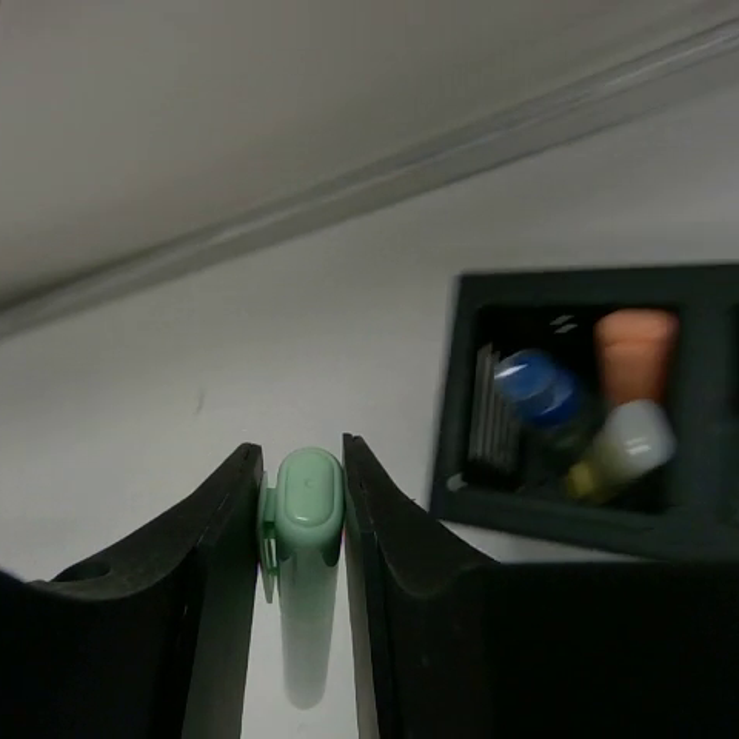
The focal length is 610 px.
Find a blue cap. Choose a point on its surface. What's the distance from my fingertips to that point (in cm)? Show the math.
Where the fingertips would meet: pixel (303, 452), depth ~ 14.9 cm
Blue cap: pixel (542, 388), depth ~ 20.9 cm
Forward = object depth - fingertip depth = 20.9 - 14.9 = 6.0 cm
Right of the fingertips ~ 8.0 cm
Down from the fingertips ~ -1.4 cm
Distance = sqrt(forward**2 + right**2 + down**2) = sqrt(6.0**2 + 8.0**2 + (-1.4)**2) = 10.1 cm
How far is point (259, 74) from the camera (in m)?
0.375
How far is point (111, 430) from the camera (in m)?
0.542
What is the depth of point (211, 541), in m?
0.086
